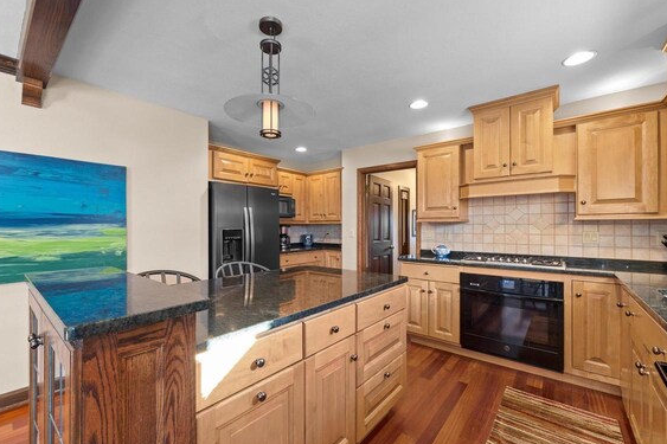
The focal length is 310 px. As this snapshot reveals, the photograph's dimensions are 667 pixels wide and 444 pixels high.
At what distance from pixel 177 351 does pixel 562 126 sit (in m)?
3.29

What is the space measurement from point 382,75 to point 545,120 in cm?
150

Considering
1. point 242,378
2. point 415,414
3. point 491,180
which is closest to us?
point 242,378

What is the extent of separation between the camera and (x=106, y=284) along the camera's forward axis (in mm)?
983

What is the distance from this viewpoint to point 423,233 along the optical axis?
12.6ft

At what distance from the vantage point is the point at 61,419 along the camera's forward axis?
0.75m

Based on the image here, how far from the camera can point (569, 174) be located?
106 inches

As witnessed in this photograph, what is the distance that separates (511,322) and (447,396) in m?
0.90

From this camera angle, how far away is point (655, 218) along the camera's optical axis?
2364 mm

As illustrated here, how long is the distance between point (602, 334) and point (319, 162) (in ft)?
14.4

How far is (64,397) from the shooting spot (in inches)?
27.8

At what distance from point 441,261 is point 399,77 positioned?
1764 millimetres

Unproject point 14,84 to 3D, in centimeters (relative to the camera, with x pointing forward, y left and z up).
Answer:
(213, 223, 96)

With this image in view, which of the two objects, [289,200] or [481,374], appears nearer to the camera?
[481,374]

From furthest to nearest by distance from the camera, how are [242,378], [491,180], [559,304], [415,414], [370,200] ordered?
1. [370,200]
2. [491,180]
3. [559,304]
4. [415,414]
5. [242,378]

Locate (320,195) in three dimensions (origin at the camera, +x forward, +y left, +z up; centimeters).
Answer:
(528, 23, 44)

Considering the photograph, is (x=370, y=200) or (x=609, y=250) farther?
(x=370, y=200)

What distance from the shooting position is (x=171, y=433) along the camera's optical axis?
2.46 ft

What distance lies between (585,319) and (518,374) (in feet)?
2.33

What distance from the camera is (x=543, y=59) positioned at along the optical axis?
2182mm

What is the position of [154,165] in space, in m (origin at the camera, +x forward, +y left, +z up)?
(2.83, 1.66, 0.52)

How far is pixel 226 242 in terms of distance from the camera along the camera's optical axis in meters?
3.33

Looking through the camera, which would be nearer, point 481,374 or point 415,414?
point 415,414
